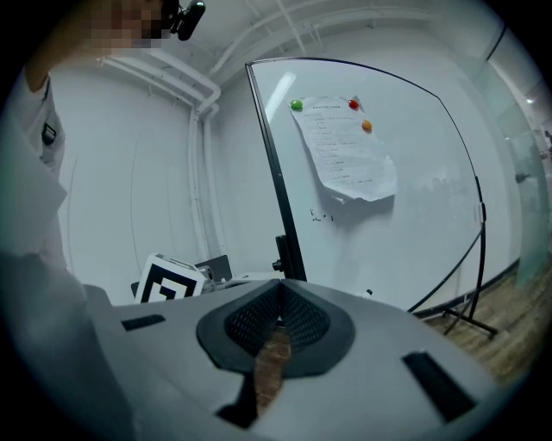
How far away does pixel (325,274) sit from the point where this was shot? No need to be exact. 9 inches
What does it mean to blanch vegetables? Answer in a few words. Boil briefly, then cool quickly
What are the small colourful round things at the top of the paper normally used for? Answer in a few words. Holding paper on a board
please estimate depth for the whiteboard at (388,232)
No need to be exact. 9 inches
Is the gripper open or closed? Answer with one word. Closed
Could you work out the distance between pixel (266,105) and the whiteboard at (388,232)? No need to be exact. 16 inches
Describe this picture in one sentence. A fisheye view from a gripper shows its dark jaws at a brown object on a pale surface, with a whiteboard holding a sheet of paper in a white room behind.
